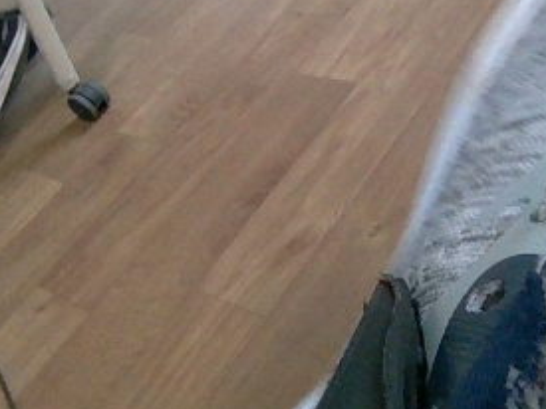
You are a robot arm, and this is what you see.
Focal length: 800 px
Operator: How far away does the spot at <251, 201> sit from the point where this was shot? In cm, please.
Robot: 92.9 cm
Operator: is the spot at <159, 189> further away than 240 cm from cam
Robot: no
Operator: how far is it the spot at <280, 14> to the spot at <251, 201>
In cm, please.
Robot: 39.9 cm
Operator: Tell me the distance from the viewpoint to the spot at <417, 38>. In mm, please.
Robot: 1001 mm
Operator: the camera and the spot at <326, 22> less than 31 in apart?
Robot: no
